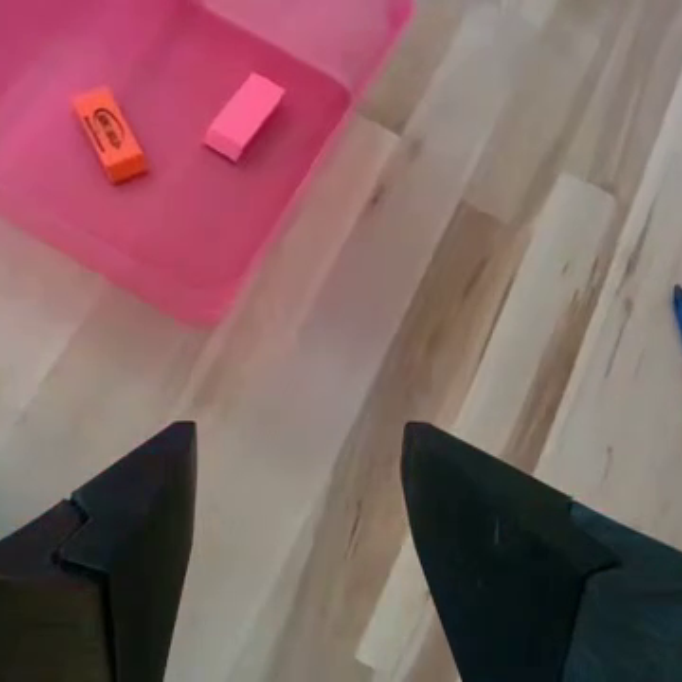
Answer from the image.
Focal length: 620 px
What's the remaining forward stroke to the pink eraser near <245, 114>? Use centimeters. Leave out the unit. 25.1
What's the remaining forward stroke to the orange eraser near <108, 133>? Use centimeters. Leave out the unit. 23.5
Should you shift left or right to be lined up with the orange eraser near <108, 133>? left
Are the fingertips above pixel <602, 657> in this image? yes
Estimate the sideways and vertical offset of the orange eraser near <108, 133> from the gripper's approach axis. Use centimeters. left by 8.5 / up by 5.1
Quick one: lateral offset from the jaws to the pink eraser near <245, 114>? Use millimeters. left by 16
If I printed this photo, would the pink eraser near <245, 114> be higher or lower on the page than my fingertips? higher
